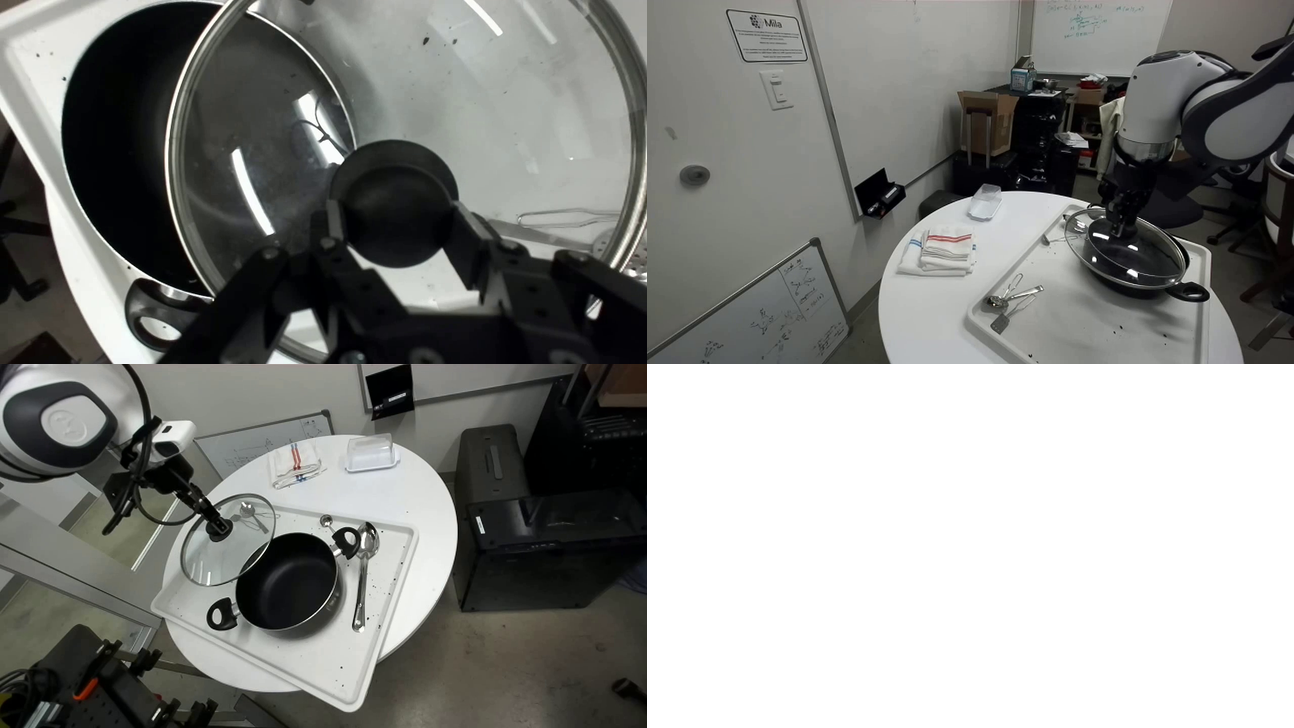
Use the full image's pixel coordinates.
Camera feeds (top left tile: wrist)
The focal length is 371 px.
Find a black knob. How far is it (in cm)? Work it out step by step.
Pixel: (397, 201)
Edge pixels: (332, 183), (448, 220)
Size in pixels = √((448 − 332)² + (220 − 183)²) = 122 px
True size ≈ 5.4 cm
Depth = focal length × true size / size in pixels = 371 × 5.4 / 122 = 16.4 cm
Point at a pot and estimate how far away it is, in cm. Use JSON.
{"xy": [121, 152], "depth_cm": 37.7}
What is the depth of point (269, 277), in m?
0.107
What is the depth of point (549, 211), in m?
0.382
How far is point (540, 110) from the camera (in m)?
0.349
